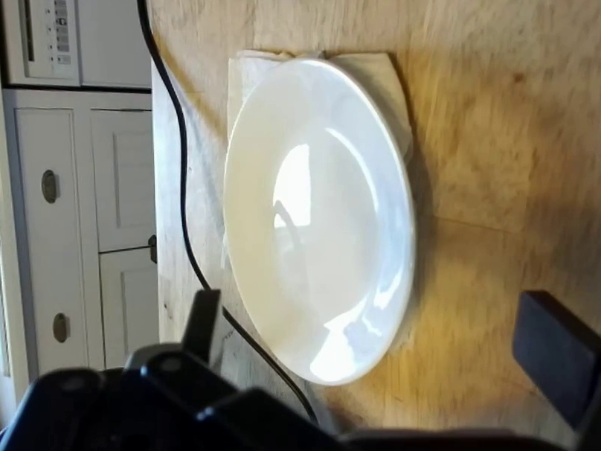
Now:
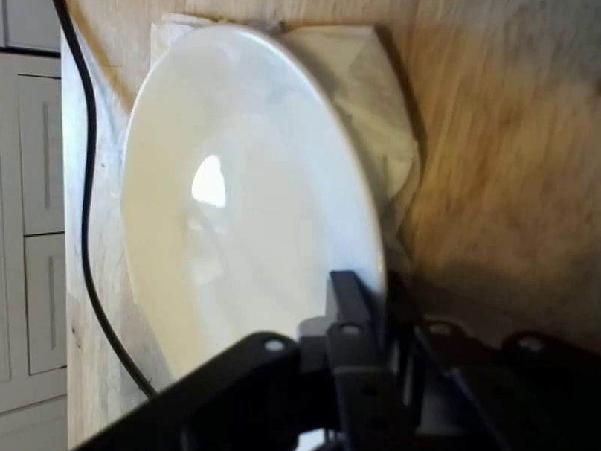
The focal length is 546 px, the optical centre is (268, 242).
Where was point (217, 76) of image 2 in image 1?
[280, 91]
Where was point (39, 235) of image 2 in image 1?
[112, 252]
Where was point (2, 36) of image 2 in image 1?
[77, 77]
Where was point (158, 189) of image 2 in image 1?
[238, 177]
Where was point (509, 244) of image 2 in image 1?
[474, 181]
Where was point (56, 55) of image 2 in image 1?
[122, 90]
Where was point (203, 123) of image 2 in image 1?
[270, 126]
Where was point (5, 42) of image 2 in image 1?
[80, 82]
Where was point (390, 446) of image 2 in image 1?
on the gripper
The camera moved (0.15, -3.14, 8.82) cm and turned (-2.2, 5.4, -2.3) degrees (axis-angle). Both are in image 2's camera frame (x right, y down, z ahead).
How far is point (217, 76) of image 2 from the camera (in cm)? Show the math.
Same point in image 1: (280, 91)
Lens distortion: small
Corrected for the turn = (280, 91) rotated by (2.2, -5.4, 2.3) degrees = (235, 67)
Parallax in x = 235 - 217 = 18 px
Pixels from centre = 235 - 268 = -33 px
Depth = (focal length * move right - pixels from centre * move ahead) / parallax = (546 * 0.15 - (-33) * 8.82) / 18 = (81.9 - (-291.06)) / 18 = 372.96 / 18 = 20.7 cm
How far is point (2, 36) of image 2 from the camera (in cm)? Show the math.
Same point in image 1: (77, 77)
Lens distortion: small
Corrected for the turn = (77, 77) rotated by (2.2, -5.4, 2.3) degrees = (22, 38)
Parallax in x = 22 - 2 = 20 px
Pixels from centre = 22 - 268 = -246 px
Depth = (focal length * move right - pixels from centre * move ahead) / parallax = (546 * 0.15 - (-246) * 8.82) / 20 = (81.9 - (-2169.72)) / 20 = 2251.62 / 20 = 112.6 cm
